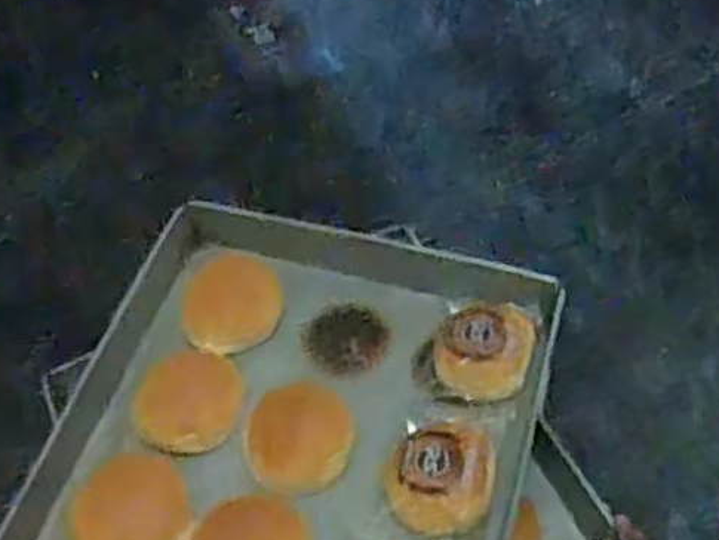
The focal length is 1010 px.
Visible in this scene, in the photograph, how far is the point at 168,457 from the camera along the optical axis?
95.0cm

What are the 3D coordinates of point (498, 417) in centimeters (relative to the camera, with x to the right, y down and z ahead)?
(12.6, 13.3, 91.5)

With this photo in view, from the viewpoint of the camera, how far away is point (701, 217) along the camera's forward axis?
120.2cm

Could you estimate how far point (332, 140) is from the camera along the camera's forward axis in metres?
1.395

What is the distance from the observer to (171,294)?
3.384ft

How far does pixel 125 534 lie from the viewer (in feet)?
2.858

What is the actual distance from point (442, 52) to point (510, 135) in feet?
0.527

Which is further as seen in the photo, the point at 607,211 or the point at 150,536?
the point at 607,211

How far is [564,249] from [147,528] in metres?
0.625

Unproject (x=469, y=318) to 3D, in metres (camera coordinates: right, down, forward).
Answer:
(0.105, 0.046, 0.963)

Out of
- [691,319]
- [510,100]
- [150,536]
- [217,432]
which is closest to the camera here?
[150,536]

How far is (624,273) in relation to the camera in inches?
48.42

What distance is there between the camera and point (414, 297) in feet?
3.329

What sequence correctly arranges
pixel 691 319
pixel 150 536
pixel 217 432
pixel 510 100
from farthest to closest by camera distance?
1. pixel 510 100
2. pixel 691 319
3. pixel 217 432
4. pixel 150 536

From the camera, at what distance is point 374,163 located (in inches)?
54.36

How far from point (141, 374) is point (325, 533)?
0.798 feet

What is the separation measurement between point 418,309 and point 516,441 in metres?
0.172

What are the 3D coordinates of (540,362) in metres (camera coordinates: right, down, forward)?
(0.173, 0.088, 0.961)

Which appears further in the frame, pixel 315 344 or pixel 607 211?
pixel 607 211

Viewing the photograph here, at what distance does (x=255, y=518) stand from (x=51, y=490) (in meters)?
0.183

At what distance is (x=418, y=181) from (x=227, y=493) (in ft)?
1.879

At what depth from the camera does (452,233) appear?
4.299 ft

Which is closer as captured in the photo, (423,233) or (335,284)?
(335,284)
